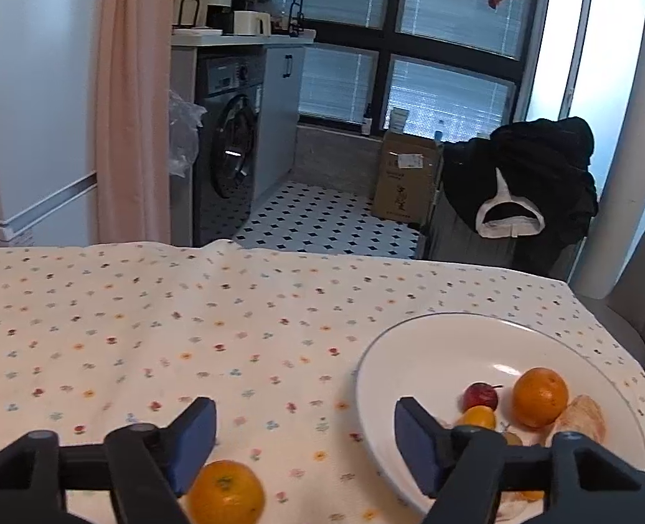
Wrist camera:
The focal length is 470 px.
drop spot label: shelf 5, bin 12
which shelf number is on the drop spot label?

the label says shelf 5.

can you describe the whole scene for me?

a table with a patterned cloth holds a big white plate of fruit, with another orange on the cloth and two dark gripper fingers reaching in from the bottom. behind it there's a room with a washing machine, a cardboard box on a spotted tile floor and dark clothing draped over something. windows with blinds run along the back.

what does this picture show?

a robot gripper over a table with fruit on and beside a white plate, with a laundry area in the background.

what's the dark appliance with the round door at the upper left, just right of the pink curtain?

it's a front-loading washing machine.

From the camera, how far is the white plate seen at 437,342? Answer in meters. Answer in JSON.

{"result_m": 0.320}

Does the point at 468,206 fall at a range of less than 2m from the camera? Answer in JSON.

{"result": true}

